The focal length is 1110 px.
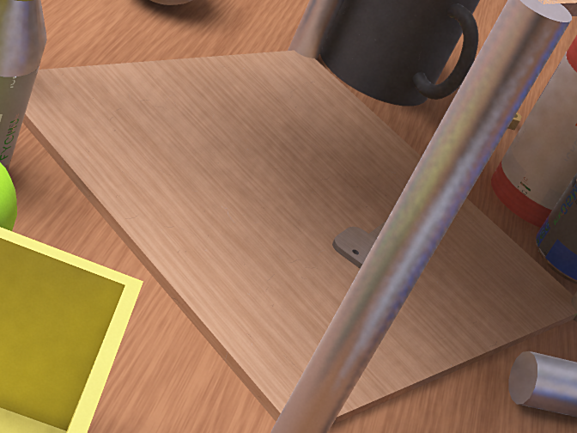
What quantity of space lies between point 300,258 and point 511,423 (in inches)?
5.28

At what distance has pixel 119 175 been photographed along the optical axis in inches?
22.41

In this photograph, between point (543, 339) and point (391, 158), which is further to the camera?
point (391, 158)

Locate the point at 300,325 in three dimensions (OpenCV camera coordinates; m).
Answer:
(0.006, 0.052, 0.530)

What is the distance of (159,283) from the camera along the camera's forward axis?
52.4cm

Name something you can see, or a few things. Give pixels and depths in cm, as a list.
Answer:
- mug (401, 47): 73.8 cm

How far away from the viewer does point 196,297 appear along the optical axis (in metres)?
0.517

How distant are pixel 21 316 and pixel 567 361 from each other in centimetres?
28.4

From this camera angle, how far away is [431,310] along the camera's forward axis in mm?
581

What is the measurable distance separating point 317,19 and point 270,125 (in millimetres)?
111

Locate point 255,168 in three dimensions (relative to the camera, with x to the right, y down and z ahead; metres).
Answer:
(-0.018, -0.027, 0.623)

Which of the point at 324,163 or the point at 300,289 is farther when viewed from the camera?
the point at 324,163

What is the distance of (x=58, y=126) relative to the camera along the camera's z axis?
0.583 m

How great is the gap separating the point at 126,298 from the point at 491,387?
242mm

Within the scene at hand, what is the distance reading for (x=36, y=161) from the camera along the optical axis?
22.12 inches

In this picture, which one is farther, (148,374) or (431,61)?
(431,61)

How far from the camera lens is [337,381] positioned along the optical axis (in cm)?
44.1

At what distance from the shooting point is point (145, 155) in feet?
1.942
